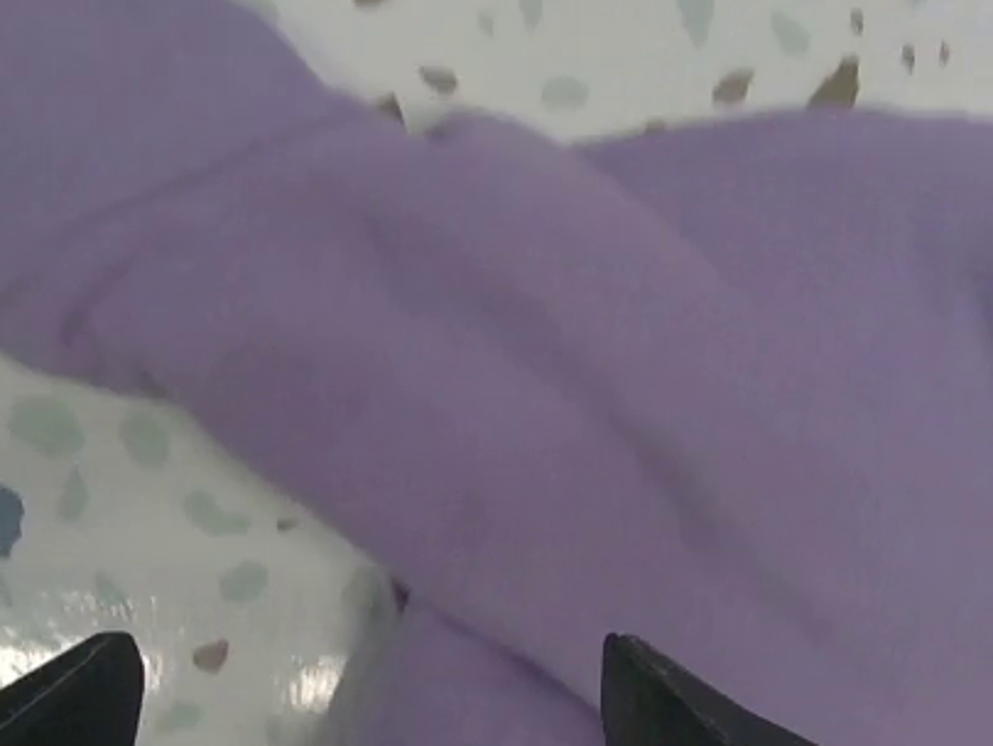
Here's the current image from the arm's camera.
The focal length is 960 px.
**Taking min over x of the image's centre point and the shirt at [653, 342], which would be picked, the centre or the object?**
the centre

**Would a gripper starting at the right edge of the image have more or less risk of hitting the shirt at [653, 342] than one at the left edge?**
more

